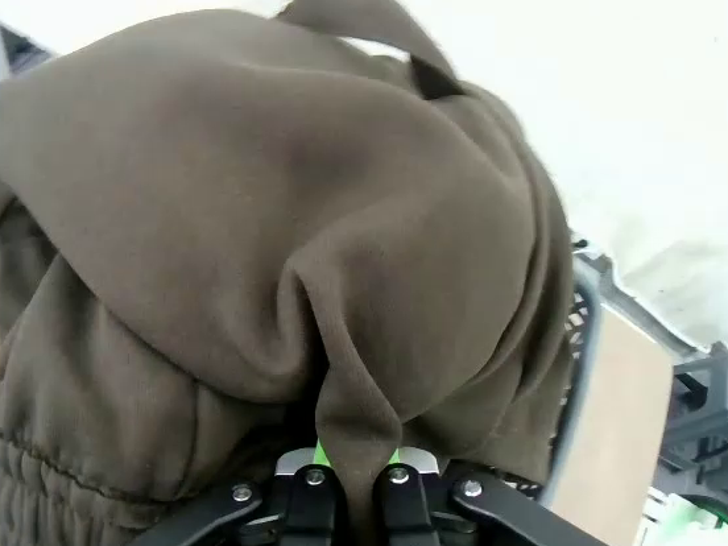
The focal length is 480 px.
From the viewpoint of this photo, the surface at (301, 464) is 11 cm away.
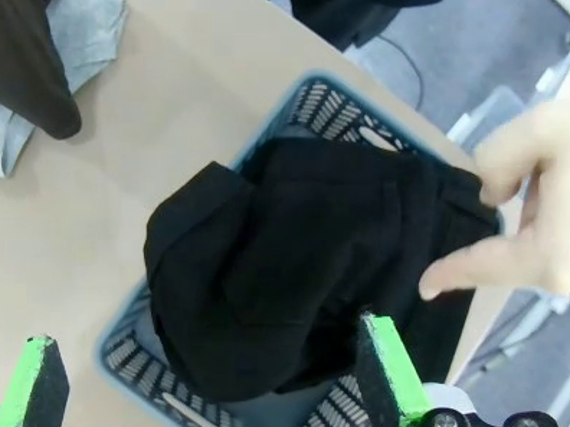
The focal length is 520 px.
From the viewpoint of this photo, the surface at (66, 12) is 49 cm away.
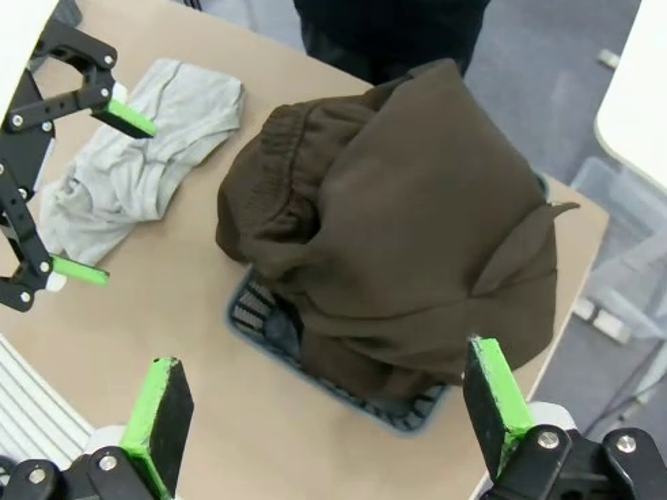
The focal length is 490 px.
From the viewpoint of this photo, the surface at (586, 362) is 139 cm away.
